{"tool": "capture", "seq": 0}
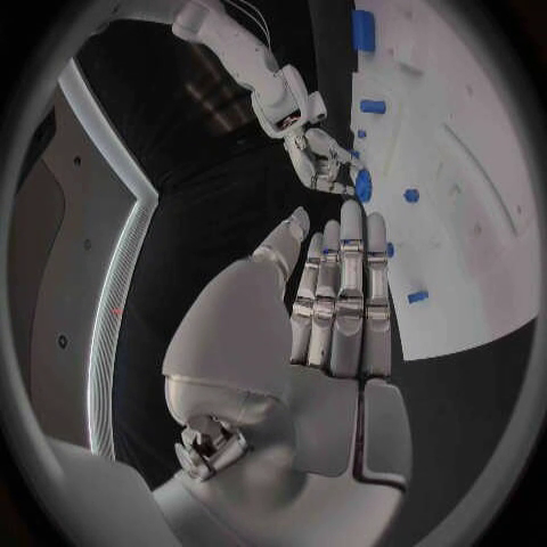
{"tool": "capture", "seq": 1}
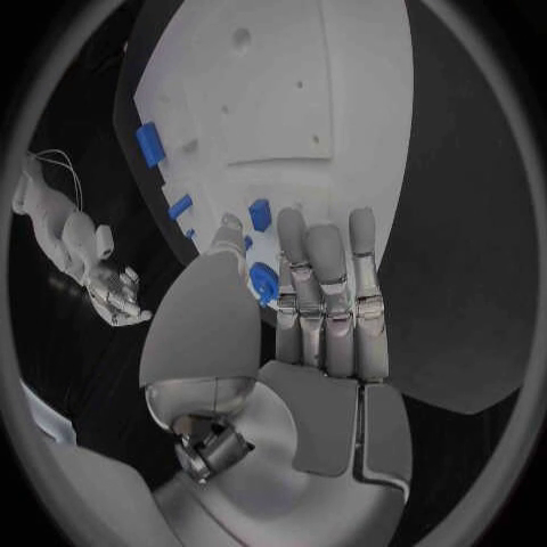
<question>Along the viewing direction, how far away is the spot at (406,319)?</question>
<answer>140 millimetres</answer>
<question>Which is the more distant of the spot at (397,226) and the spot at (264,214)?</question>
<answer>The spot at (264,214)</answer>
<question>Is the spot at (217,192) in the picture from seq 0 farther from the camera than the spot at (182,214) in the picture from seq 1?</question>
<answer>Yes</answer>
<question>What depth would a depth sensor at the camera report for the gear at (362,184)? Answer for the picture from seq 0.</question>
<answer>265 millimetres</answer>
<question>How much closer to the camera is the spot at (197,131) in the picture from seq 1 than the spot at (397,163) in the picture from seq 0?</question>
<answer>25 millimetres</answer>
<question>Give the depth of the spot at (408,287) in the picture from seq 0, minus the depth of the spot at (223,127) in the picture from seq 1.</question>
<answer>60 millimetres</answer>
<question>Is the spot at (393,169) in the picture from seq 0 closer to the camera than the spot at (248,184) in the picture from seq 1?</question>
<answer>No</answer>
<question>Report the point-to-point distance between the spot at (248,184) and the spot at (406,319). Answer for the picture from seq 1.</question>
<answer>209 millimetres</answer>
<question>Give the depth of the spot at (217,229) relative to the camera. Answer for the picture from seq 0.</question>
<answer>912 millimetres</answer>
